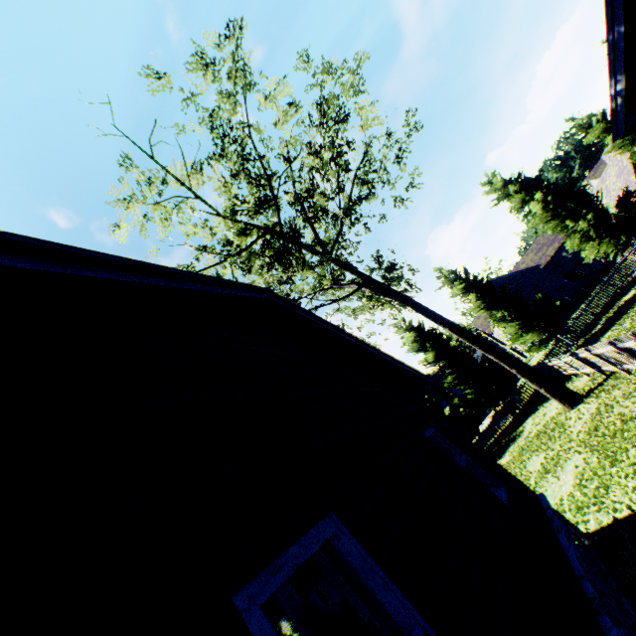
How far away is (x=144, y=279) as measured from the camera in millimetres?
2514

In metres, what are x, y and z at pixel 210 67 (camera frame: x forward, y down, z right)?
(15.10, -11.92, -5.12)

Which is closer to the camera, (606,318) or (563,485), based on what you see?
(563,485)

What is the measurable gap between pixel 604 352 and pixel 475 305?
18822 mm

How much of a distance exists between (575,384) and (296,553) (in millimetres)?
19894

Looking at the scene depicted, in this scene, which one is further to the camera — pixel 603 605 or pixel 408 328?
pixel 408 328

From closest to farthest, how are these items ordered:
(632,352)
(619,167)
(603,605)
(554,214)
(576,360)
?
(603,605)
(632,352)
(576,360)
(554,214)
(619,167)

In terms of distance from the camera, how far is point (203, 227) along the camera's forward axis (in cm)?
1558

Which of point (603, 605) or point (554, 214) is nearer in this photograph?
point (603, 605)

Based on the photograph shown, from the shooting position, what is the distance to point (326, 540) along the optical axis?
6.70ft

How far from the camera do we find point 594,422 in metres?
10.2

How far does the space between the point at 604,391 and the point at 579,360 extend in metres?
1.98

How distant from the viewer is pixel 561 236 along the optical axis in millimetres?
55562

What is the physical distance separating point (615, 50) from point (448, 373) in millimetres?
23804

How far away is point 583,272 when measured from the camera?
5278 centimetres

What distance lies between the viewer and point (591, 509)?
278 inches

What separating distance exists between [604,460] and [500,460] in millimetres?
11981

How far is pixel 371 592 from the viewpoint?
2006 mm

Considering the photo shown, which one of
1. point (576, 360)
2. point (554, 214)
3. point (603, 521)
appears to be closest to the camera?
point (603, 521)

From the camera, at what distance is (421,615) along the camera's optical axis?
76.3 inches

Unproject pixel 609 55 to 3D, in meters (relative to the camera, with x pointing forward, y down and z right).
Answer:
(5.89, -4.87, 5.40)

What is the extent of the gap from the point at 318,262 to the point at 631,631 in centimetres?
1900

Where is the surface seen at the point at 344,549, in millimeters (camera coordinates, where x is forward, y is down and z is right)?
(2080, 1511, 172)
